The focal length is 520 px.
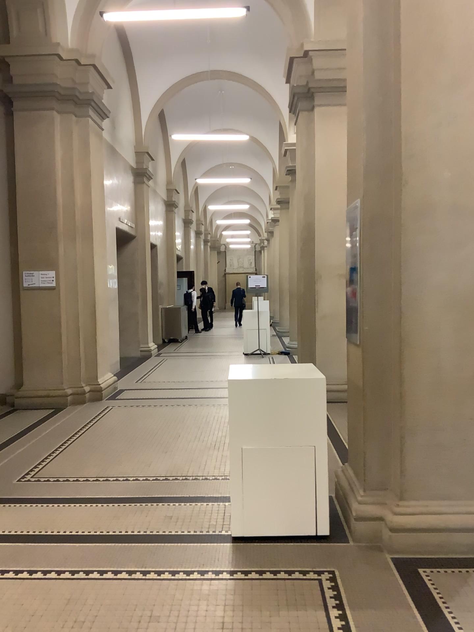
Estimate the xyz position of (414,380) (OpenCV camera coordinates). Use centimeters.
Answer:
(106, 42, 310)

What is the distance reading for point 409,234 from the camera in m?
3.08

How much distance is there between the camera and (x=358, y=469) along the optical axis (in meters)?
3.36

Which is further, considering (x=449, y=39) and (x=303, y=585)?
(x=449, y=39)

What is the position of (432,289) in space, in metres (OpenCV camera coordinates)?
(1.13, -0.12, 3.04)

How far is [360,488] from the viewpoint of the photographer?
327 cm

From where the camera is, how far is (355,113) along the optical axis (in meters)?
3.18

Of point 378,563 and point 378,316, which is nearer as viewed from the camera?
point 378,563

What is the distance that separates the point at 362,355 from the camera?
131 inches

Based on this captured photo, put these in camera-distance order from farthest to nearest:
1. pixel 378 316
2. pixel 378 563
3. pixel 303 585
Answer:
pixel 378 316 → pixel 378 563 → pixel 303 585

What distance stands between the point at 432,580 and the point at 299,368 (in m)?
1.36

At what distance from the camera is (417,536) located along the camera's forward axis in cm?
301

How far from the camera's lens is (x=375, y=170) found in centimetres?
313

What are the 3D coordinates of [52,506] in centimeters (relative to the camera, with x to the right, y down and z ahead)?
(-131, 140, 374)

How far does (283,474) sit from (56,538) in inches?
57.6

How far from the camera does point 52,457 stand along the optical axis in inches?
187

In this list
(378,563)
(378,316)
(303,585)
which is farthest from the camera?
(378,316)

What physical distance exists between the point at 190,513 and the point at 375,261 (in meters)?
2.06

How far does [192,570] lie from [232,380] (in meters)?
1.09

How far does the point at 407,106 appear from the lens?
2.99 meters

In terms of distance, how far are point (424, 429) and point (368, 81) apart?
2092 mm

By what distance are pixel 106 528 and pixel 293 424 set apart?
1390 millimetres

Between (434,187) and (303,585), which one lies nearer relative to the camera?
(303,585)
